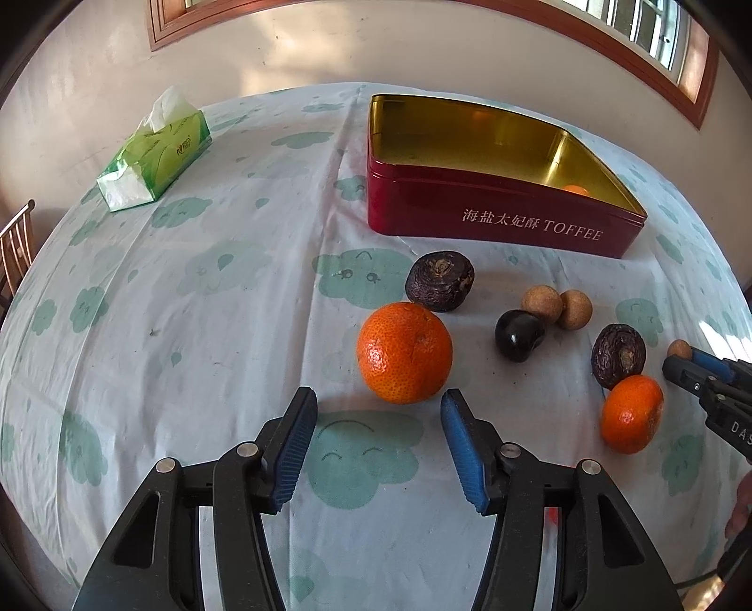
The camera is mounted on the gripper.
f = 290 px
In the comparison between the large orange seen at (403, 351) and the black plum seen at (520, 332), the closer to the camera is the large orange.
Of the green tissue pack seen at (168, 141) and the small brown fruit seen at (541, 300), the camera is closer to the small brown fruit.
